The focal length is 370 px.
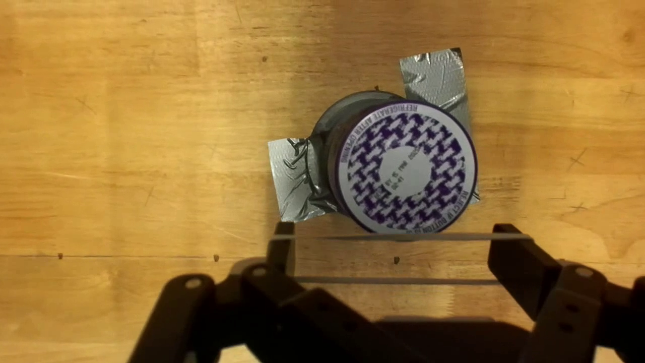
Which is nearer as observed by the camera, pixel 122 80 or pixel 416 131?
pixel 416 131

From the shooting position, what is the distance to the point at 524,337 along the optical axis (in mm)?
90

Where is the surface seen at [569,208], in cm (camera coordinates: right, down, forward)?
(20.5, 2.1, 31.0)

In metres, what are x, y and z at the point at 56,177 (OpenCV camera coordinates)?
(-0.224, -0.005, 0.309)

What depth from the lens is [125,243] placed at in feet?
1.036

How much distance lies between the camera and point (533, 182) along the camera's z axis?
307 millimetres

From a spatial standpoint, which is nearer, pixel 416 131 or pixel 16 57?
pixel 416 131

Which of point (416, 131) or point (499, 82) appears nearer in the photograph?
point (416, 131)

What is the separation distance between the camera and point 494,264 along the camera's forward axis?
0.157 meters

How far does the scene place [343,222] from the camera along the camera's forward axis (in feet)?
1.028

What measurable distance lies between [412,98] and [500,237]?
0.174 m

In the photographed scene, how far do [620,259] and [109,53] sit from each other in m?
0.457

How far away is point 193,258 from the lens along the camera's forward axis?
31.7cm

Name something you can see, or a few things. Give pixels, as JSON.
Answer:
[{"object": "thin grey rubber band", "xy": [469, 237]}]

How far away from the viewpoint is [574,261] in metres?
0.316

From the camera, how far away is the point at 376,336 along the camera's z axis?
0.080 meters

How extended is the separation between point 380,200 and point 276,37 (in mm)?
185

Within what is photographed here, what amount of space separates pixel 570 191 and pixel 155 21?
1.195 feet
